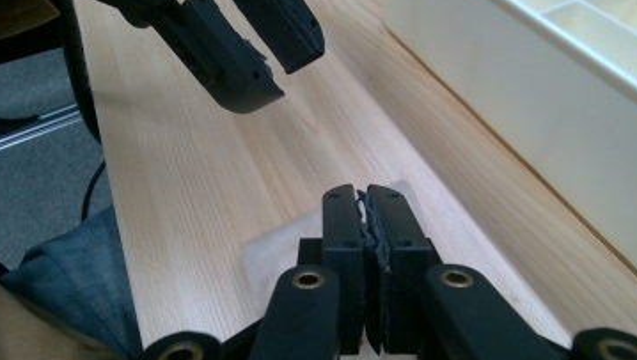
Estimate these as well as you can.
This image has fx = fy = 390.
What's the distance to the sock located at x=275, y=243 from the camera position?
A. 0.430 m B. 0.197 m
B.
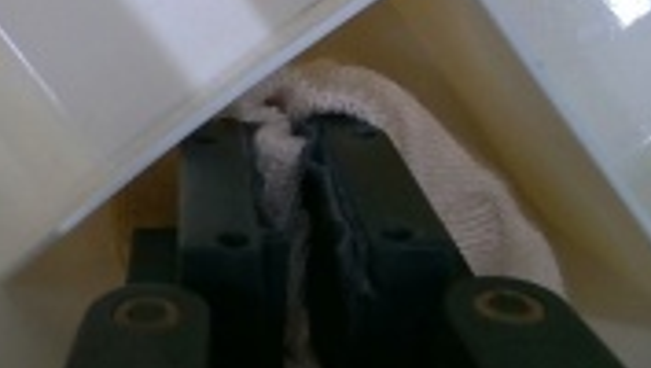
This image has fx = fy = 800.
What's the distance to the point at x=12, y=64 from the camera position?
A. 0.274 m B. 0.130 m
B.
